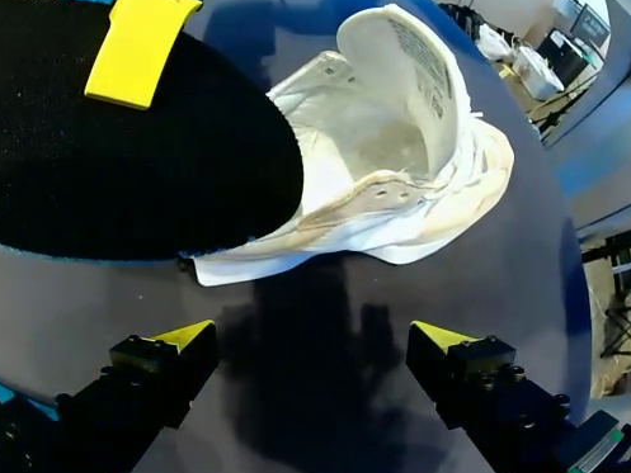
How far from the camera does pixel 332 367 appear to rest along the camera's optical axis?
18.6 centimetres

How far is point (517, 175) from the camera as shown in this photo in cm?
24.1

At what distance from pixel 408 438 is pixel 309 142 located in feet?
0.825

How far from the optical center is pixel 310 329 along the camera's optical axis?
0.633ft

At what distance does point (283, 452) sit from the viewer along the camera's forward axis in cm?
16.4

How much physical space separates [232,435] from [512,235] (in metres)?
0.317

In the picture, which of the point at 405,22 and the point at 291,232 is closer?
the point at 405,22

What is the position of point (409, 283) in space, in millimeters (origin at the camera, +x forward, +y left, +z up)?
(206, -76, -38)

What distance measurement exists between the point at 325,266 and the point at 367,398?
0.368 feet

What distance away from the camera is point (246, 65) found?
25.9 centimetres

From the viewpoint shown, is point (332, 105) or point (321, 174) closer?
point (332, 105)

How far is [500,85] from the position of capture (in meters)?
0.283

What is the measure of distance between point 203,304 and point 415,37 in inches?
8.36

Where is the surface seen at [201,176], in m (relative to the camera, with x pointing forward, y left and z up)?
(0.070, 0.033, 0.017)

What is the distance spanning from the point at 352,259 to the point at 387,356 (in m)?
0.083

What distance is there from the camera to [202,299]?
0.635 ft

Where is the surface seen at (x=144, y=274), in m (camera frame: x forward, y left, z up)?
(0.195, 0.146, -0.034)

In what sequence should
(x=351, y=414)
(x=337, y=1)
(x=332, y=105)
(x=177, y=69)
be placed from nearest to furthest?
(x=177, y=69) < (x=332, y=105) < (x=351, y=414) < (x=337, y=1)

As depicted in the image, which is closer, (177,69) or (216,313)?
(177,69)

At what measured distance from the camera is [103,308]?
183 mm

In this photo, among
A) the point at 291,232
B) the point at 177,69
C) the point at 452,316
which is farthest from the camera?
the point at 452,316

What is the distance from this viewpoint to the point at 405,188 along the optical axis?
4.24 inches

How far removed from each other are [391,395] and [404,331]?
54 mm
